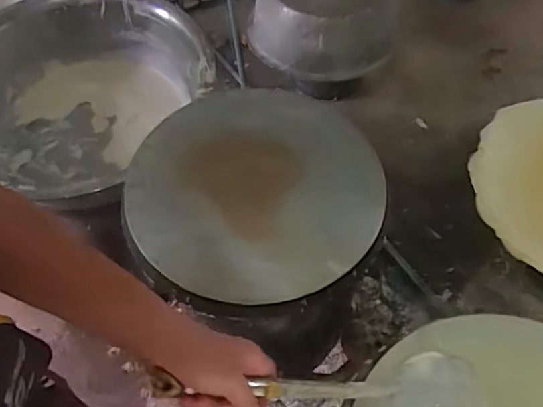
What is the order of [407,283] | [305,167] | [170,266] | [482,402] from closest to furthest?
[482,402]
[170,266]
[305,167]
[407,283]

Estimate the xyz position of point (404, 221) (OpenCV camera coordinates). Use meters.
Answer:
(0.449, 0.062, 1.764)

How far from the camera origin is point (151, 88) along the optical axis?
3.998 ft

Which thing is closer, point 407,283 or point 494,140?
point 494,140

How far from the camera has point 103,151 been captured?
45.62 inches

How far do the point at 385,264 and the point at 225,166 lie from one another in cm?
94.6

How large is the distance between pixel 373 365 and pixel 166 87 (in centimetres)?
83.2

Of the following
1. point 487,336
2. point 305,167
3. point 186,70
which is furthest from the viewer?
point 186,70

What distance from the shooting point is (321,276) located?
0.714 metres

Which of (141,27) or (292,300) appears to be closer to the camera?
(292,300)

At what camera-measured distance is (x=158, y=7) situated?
1.148m

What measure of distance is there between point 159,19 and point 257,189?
0.568 m

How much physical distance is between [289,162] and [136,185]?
247 millimetres

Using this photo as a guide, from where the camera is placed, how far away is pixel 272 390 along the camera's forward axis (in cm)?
45.5

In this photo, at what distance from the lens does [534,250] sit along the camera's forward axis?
0.741 metres

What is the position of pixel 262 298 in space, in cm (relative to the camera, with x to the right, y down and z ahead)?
(-1.2, 12.7, 69.3)

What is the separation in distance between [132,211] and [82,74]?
0.618 meters

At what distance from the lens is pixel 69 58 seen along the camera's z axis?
4.148 feet

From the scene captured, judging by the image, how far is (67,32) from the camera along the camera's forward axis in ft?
4.046

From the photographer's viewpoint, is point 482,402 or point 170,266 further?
point 170,266

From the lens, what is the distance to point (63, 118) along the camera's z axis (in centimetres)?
119.8

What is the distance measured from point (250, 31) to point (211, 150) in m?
1.275

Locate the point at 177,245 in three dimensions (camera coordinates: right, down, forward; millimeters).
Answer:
(-140, 62, 761)
